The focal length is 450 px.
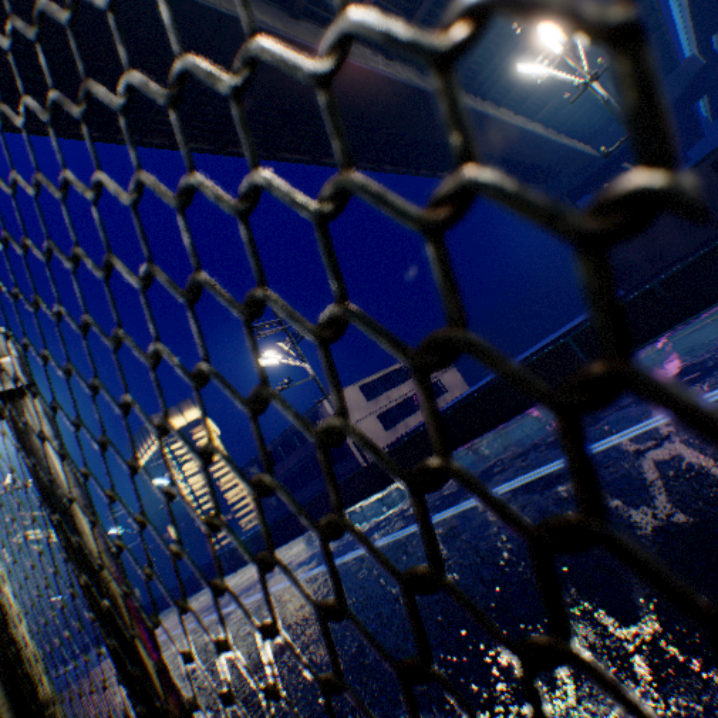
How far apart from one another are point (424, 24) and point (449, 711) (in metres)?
20.7

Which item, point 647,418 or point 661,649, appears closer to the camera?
point 661,649

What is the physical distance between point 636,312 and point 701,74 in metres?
39.1

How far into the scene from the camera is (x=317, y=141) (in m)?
19.9

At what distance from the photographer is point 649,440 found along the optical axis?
19.0 ft

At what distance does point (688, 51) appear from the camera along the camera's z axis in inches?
1628

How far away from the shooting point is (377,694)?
4332mm

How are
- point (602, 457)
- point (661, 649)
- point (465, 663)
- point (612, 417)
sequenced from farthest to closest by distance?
point (612, 417)
point (602, 457)
point (465, 663)
point (661, 649)

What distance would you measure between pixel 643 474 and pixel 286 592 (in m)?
9.92

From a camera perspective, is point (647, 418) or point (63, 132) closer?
point (647, 418)

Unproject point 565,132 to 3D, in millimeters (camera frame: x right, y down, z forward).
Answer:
(16661, -18273, 34949)

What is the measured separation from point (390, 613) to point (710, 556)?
3990mm

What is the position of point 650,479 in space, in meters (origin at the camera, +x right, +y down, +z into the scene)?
(3.06, 1.25, 4.74)

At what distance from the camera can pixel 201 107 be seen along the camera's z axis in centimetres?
1497

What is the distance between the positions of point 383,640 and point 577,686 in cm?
298

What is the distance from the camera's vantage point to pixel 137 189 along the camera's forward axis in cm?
24

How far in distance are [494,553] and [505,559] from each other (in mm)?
378

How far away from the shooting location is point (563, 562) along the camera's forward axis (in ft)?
14.2

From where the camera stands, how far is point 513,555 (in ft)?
17.1

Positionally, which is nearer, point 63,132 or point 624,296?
point 63,132

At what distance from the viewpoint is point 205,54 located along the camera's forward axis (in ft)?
37.8

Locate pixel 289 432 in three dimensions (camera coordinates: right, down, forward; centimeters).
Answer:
(-612, 646, 4142)

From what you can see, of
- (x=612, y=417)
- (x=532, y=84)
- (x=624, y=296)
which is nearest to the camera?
(x=612, y=417)
